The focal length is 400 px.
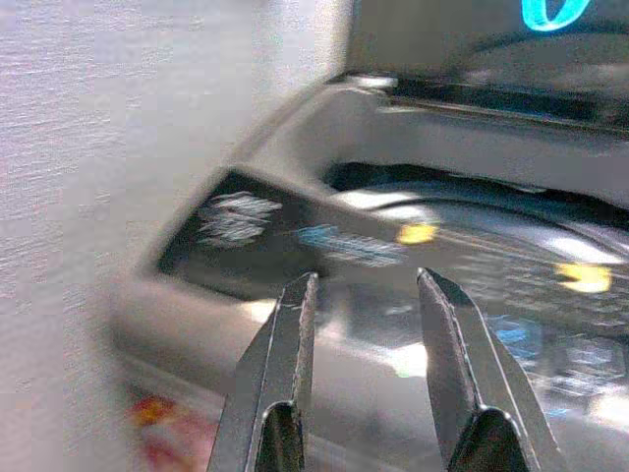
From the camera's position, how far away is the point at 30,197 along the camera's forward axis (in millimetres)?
278

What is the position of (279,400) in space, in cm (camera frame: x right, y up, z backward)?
(-0.7, -2.9, -6.9)

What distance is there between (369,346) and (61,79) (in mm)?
285

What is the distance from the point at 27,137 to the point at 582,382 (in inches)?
13.75

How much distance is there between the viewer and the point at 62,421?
0.34 metres

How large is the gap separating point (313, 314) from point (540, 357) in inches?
5.30

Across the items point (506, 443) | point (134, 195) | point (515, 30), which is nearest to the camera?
point (506, 443)

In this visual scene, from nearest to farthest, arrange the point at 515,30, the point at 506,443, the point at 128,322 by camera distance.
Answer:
the point at 506,443 < the point at 128,322 < the point at 515,30

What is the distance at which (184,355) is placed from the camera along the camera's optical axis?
189 millimetres

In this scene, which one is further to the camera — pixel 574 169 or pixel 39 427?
pixel 574 169

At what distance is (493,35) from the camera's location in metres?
0.44

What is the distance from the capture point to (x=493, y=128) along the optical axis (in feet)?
1.49

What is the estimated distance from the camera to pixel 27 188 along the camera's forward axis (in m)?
0.27

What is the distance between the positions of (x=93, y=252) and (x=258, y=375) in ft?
1.04

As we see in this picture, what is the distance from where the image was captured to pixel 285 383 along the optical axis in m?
0.07

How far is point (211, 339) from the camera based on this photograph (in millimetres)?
185

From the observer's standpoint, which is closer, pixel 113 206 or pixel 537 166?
pixel 113 206

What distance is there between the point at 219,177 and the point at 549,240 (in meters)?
0.44

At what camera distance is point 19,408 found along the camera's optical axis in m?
0.30

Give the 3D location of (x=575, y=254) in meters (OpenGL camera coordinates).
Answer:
(0.318, -0.024, -0.490)

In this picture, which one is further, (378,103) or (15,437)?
(378,103)

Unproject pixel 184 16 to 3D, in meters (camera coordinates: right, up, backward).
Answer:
(-0.138, 0.225, -0.409)

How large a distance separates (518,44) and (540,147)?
115 millimetres
